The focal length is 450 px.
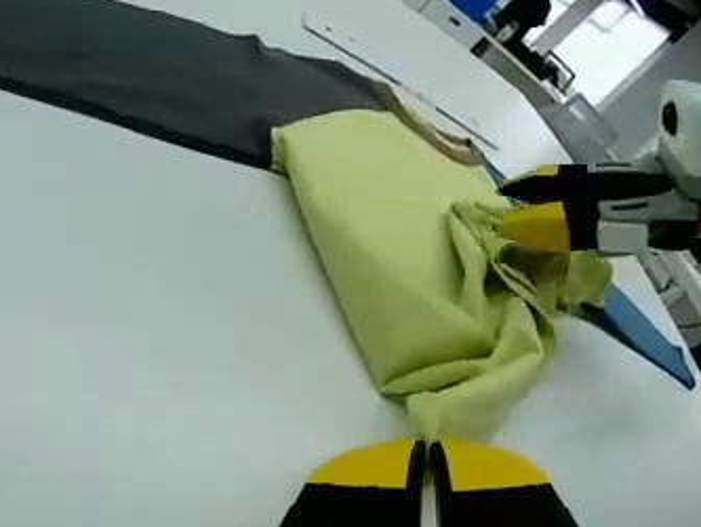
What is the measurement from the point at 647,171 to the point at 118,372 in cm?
30.7

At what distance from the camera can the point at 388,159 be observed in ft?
0.95

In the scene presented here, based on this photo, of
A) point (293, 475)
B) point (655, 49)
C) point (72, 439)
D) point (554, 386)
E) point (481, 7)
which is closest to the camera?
point (72, 439)

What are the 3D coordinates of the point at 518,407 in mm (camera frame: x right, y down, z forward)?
(88, 79, 217)

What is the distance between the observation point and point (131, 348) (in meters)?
0.12

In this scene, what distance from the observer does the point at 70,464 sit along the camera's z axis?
0.09m

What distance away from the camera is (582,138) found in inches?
100.46

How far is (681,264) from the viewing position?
1.80m

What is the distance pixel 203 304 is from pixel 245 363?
0.083 feet

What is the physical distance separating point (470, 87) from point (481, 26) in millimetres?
2080

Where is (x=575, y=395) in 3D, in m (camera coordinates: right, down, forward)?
(0.148, 0.091, 0.261)

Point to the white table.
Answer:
[3,306]

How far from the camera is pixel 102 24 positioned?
0.20 m

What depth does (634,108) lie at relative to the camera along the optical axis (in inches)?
141.17

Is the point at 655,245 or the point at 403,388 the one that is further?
the point at 655,245

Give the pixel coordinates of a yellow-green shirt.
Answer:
(403, 254)

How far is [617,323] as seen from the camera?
1.313 feet

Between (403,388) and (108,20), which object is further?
(108,20)

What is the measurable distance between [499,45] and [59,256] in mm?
2697

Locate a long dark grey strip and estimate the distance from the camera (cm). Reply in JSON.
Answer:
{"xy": [66, 64], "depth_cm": 16.9}
